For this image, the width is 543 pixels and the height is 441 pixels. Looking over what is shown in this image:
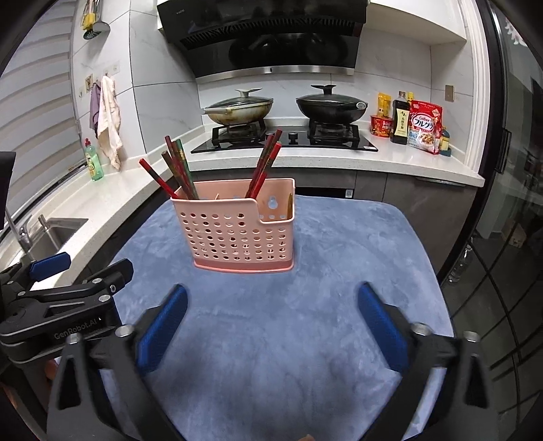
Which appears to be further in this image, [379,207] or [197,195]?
[379,207]

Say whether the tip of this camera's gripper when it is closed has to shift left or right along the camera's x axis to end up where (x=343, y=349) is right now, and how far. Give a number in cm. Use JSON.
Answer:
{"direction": "right", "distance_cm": 9.5}

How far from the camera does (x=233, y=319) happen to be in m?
0.29

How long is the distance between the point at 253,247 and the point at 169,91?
95.6 centimetres

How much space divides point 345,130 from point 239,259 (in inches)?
31.06

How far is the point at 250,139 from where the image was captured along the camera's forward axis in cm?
85.5

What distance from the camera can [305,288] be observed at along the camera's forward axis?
327 mm

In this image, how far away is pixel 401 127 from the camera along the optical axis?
2.538ft

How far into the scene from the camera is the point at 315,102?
71.2 cm

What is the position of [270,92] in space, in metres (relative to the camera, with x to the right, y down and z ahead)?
(-0.013, -0.773, 1.018)

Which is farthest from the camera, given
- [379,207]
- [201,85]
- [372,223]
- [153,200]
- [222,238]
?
[201,85]

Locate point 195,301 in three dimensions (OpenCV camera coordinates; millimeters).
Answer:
(-125, 119, 311)

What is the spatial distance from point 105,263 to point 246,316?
433 millimetres

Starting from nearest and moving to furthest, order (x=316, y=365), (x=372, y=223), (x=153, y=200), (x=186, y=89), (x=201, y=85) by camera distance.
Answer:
1. (x=316, y=365)
2. (x=372, y=223)
3. (x=153, y=200)
4. (x=186, y=89)
5. (x=201, y=85)

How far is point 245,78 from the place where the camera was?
97.3 centimetres

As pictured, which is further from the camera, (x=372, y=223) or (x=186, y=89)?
(x=186, y=89)

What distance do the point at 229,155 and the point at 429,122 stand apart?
92.6cm

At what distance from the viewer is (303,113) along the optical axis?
2.696 ft

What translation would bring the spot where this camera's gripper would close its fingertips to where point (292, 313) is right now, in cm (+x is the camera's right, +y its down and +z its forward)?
(2.7, 8.9, 16.3)

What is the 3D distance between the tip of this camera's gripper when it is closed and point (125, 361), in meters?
0.10

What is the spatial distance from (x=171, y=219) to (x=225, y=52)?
0.92 metres

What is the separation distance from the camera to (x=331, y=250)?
15.44 inches

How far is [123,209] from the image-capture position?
0.48 meters

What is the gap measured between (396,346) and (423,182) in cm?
80.7

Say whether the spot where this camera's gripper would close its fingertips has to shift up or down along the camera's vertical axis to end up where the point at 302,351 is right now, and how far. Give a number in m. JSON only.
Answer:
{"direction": "down", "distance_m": 0.127}

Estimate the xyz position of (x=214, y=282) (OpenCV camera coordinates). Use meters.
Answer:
(-0.100, 0.093, 0.344)

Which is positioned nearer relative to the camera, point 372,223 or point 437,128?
point 372,223
